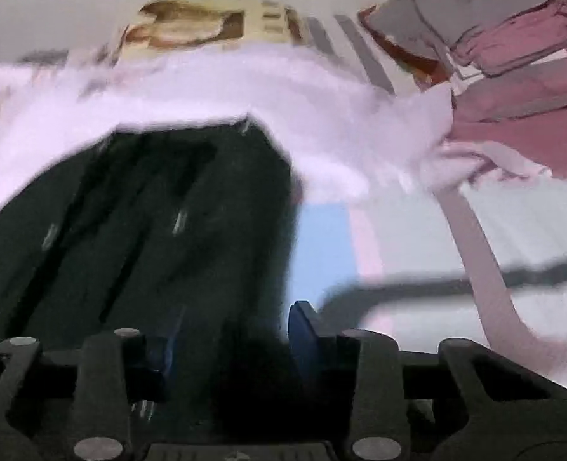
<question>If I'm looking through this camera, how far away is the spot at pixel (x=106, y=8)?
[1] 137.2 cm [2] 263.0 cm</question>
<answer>1</answer>
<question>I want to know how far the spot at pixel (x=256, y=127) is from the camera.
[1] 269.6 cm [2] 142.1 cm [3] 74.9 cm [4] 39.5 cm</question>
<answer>4</answer>
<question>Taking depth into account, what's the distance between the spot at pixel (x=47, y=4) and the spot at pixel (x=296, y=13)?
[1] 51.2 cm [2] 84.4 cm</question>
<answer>2</answer>
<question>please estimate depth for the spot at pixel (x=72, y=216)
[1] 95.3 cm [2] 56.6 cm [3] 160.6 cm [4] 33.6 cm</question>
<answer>4</answer>
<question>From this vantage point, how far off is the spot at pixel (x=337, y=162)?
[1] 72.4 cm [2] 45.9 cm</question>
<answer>2</answer>
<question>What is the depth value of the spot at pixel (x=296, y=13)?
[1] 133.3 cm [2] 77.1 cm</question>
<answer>1</answer>
